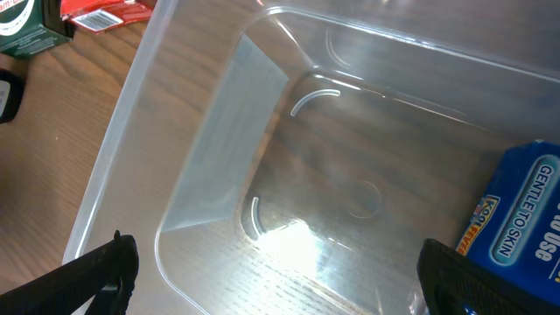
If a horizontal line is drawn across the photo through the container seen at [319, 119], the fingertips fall below it.
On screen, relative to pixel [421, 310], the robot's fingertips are higher.
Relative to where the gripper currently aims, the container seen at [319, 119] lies 2.4 cm to the right and 2.2 cm up.
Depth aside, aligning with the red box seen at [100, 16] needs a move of 12.4 cm to the left and 7.9 cm up.
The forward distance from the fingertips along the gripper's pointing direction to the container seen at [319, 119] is 8.6 cm.
